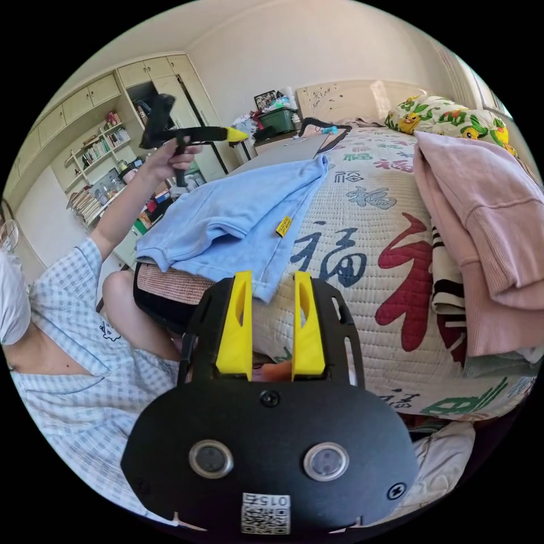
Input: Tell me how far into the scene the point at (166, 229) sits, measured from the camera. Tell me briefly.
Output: About 367 mm.
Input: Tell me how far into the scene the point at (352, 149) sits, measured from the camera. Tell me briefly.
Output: About 431 mm.
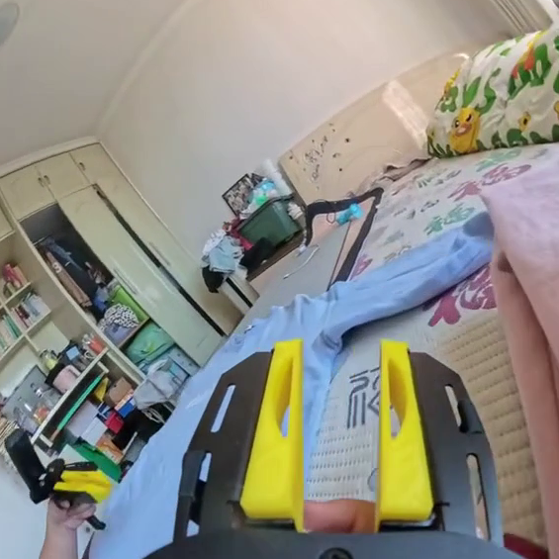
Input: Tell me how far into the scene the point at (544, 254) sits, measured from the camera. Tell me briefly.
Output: About 109 mm.
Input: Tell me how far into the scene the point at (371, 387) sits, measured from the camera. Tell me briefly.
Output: About 243 mm.
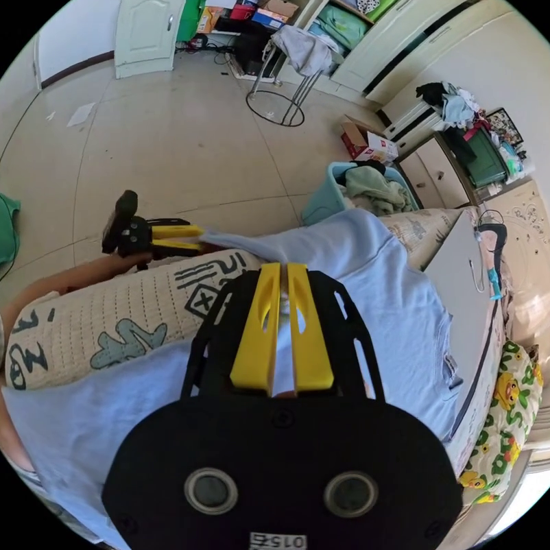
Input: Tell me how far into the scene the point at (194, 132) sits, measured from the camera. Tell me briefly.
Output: About 731 mm.
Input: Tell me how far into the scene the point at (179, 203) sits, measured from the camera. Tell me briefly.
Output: About 662 mm.
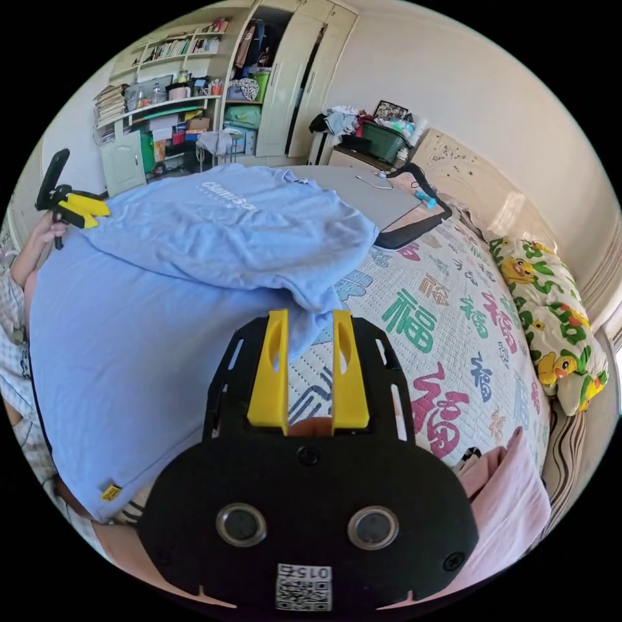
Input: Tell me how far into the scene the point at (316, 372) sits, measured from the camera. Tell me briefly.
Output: About 177 mm.
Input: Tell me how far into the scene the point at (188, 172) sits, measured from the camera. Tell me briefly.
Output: About 1308 mm.
